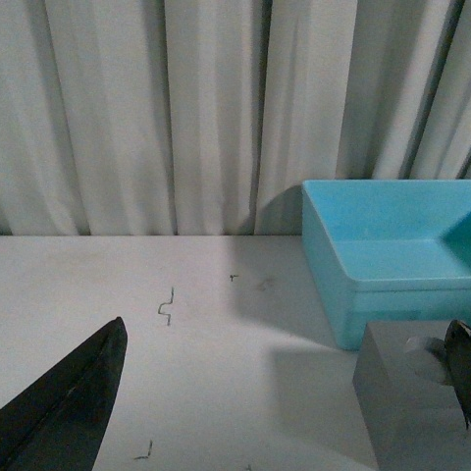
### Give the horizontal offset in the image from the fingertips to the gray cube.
4.3 inches right

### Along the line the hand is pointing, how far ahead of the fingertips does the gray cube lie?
Roughly 3.7 inches

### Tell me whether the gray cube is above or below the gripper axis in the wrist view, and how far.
6.7 inches down

